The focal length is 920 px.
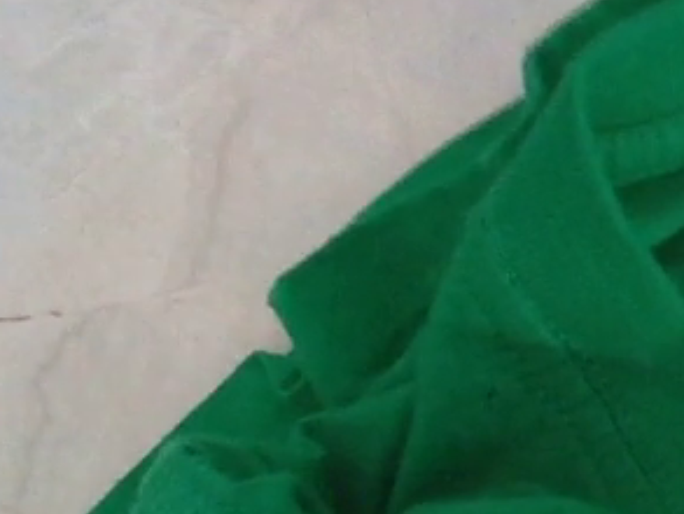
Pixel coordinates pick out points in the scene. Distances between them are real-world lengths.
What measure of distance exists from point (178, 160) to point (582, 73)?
0.326ft

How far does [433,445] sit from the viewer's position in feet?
0.425

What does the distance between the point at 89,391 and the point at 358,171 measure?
0.071 metres

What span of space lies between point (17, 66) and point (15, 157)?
0.021 metres

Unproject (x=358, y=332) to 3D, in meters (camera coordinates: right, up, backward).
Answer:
(0.003, -0.013, -0.151)

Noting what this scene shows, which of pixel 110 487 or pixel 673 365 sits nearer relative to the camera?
pixel 673 365

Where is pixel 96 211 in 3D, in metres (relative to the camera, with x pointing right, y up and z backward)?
(-0.051, 0.009, -0.200)

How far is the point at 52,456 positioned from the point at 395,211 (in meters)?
0.092

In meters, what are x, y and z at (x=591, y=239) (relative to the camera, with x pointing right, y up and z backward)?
(0.033, 0.002, -0.120)

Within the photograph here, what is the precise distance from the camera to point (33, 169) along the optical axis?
0.207m

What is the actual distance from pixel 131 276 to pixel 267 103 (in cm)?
4.5

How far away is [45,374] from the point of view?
0.196 meters

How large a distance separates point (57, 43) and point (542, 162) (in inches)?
5.13

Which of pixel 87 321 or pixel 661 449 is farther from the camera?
pixel 87 321

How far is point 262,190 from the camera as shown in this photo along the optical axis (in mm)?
189

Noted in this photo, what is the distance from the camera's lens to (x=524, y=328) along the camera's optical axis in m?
0.124

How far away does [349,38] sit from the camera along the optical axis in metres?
0.190

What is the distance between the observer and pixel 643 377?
4.64 inches

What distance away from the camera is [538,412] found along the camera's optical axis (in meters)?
0.123

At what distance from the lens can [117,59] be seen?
0.678 feet

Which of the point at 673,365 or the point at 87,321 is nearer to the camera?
the point at 673,365
